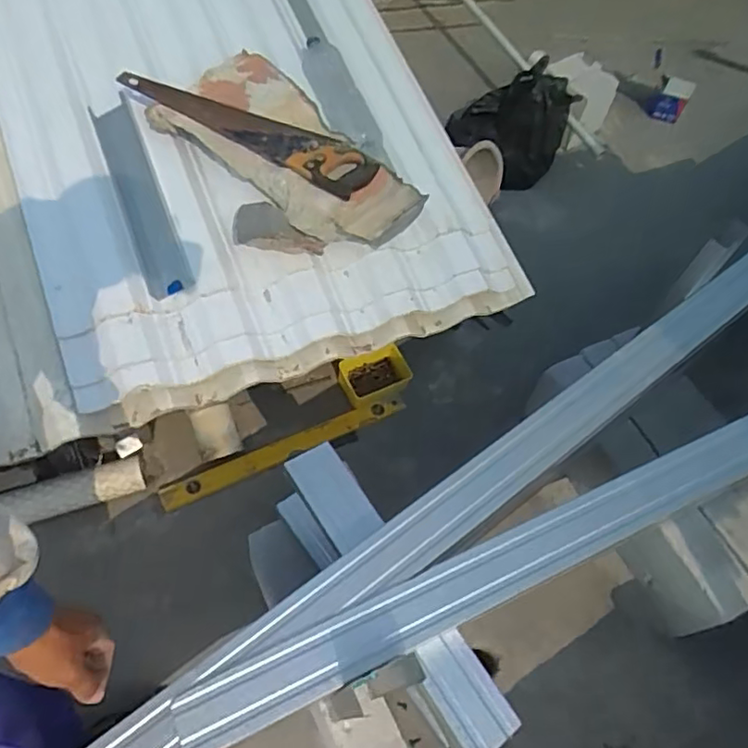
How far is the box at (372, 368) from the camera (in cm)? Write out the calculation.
Endpoints: (342, 389), (410, 368)
Physical size ≈ 17.0 cm
Size in pixels = √((410 − 342)² + (389 − 368)²) = 71 px
Focal length ≈ 610 px
Depth = focal length × physical size ÷ size in pixels = 610 × 17.0 ÷ 71 = 146.1 cm
